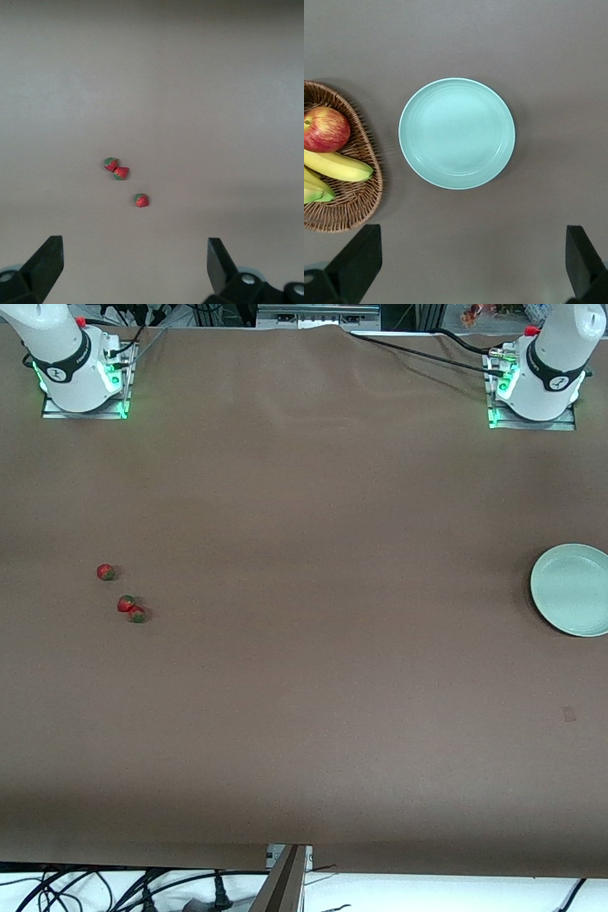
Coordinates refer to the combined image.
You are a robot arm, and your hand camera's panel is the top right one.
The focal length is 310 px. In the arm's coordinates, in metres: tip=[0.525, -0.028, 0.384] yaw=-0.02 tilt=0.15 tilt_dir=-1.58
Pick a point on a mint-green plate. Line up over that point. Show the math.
Mint-green plate: at (457, 134)
Going straight down, the gripper lands at: (487, 97)
Offset right in the image ≈ -0.055 m
Offset up in the image ≈ -0.065 m
Image right, in the arm's axes = (cos(yaw), sin(yaw)) = (cos(-0.02), sin(-0.02)) = (1.000, -0.020)
Image up, in the arm's axes = (-sin(yaw), cos(yaw)) = (0.020, 1.000)
Move = offset right * image right + offset up * image up = -0.055 * (1.000, -0.020) + (-0.065) * (0.020, 1.000) = (-0.056, -0.064) m
Target = tip + move = (0.525, -0.028) + (-0.056, -0.064) = (0.469, -0.092) m
Length of the move = sqrt((-0.056)^2 + (-0.064)^2) = 0.085 m
Lined up to begin with (within 0.02 m)? 0.085 >= 0.02, so no
